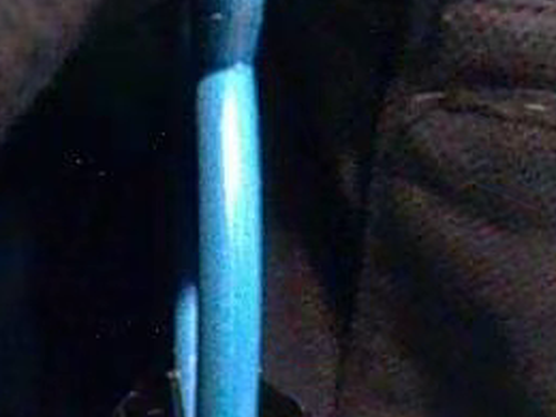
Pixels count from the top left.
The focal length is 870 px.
<question>Tell me the distance from the viewpoint to the spot at pixel (501, 208). Measure in m. Tell me briefly.</question>
<answer>Roughly 0.102m from the viewpoint.</answer>
<question>How far does the spot at pixel (501, 208) sit from the spot at pixel (373, 270) (m)? Tell me briefly.</question>
<answer>Somewhere around 0.016m.</answer>
<question>Tell me the distance from the viewpoint to the spot at pixel (413, 219). Measure in m. Tell me briefly.</question>
<answer>Roughly 0.105m from the viewpoint.</answer>
<question>Range to the spot at pixel (403, 65) (m)? Tell me briefly.</question>
<answer>The depth is 0.105m.</answer>
<question>What's the camera depth reading for the spot at pixel (306, 338) (m)? Tell me briefly.</question>
<answer>Close to 0.114m.</answer>
<question>I'm wondering how far the spot at pixel (413, 219) is from the spot at pixel (403, 65). Measure in m. Tell me briefly.</question>
<answer>About 0.018m.</answer>
<question>what is distance of the spot at pixel (373, 270) to the camera
Measure in m. Tell me briefly.</question>
<answer>Somewhere near 0.106m.</answer>
